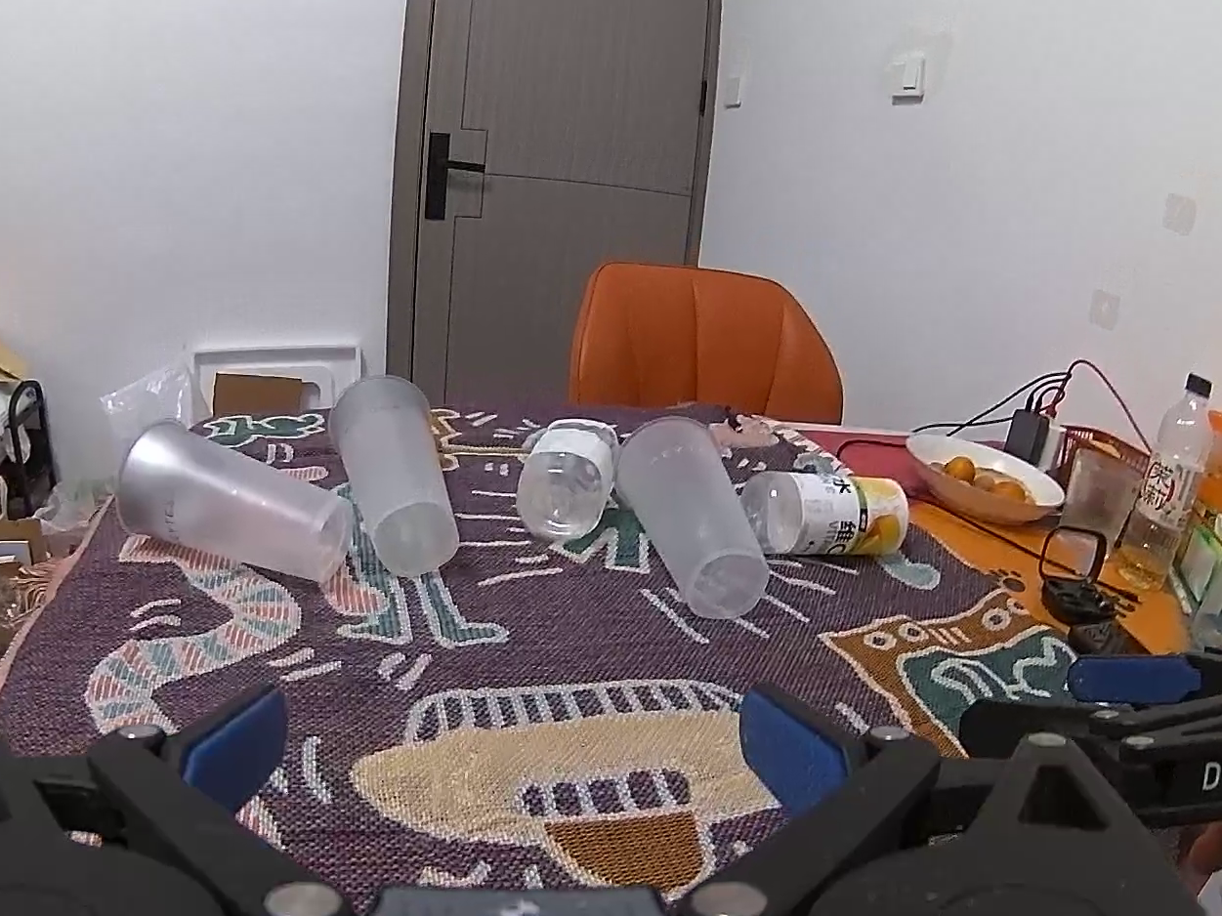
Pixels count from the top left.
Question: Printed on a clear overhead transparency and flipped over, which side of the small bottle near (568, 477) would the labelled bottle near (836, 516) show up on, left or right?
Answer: left

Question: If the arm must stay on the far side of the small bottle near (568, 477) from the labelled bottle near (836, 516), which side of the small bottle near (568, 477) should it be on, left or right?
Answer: left

